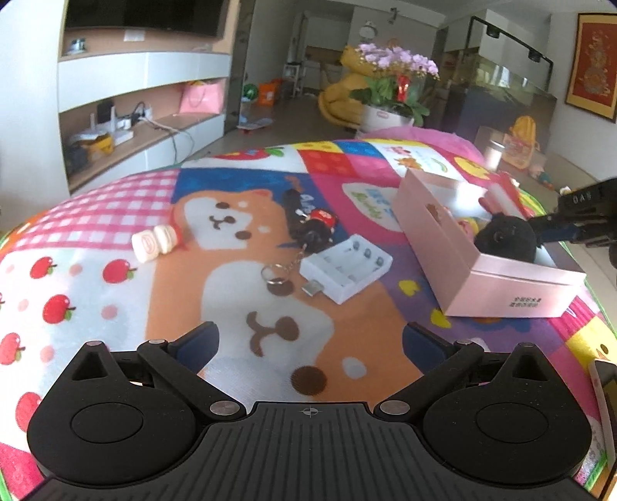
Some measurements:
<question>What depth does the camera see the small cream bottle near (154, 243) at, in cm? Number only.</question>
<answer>22.3</answer>
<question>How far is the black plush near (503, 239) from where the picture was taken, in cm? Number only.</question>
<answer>22.3</answer>
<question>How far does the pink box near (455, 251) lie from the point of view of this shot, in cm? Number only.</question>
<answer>22.8</answer>
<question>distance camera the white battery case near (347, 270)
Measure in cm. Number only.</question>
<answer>24.7</answer>
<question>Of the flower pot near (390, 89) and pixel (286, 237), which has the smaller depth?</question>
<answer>pixel (286, 237)</answer>
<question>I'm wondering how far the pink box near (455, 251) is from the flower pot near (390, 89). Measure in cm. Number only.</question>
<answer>122.2</answer>
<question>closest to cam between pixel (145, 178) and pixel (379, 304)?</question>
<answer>pixel (379, 304)</answer>
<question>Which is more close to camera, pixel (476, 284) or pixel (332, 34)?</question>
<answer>pixel (476, 284)</answer>
